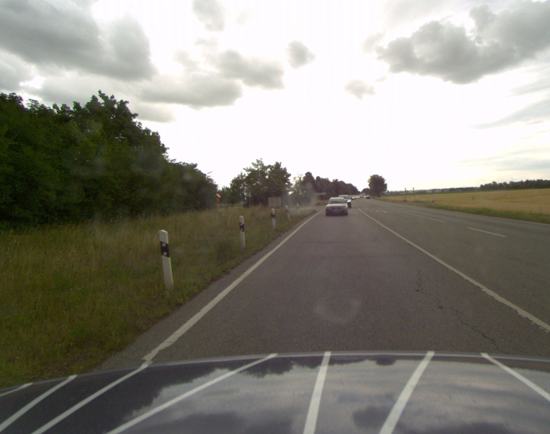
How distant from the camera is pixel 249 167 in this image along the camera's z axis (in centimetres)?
6192

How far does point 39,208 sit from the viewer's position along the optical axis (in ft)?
53.0

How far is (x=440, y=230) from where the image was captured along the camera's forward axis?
40.9ft

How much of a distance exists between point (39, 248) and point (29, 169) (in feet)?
14.4

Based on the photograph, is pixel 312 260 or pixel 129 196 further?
pixel 129 196

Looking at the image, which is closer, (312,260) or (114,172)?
(312,260)

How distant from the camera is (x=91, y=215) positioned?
1905cm

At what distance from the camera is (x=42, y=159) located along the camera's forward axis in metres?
14.9

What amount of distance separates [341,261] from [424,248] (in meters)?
2.93

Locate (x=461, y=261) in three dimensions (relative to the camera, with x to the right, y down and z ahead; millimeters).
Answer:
(4511, 1091, 6705)

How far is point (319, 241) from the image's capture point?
11.0 meters

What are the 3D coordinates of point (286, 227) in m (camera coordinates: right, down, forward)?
(0.76, 0.52, 15.21)

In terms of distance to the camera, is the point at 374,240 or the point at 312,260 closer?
the point at 312,260

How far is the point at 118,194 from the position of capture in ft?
66.4

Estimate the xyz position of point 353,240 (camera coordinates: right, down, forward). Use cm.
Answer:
(295, 86, 1078)

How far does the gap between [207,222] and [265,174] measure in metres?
44.4

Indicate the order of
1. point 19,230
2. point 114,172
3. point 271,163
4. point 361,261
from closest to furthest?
point 361,261 → point 19,230 → point 114,172 → point 271,163

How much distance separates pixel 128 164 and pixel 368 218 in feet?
51.8

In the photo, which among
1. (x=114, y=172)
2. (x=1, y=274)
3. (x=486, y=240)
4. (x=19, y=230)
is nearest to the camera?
(x=1, y=274)

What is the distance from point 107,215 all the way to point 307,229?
12.2 metres

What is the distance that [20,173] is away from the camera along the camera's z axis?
14496mm

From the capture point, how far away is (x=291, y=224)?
58.2ft

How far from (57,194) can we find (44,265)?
10154mm
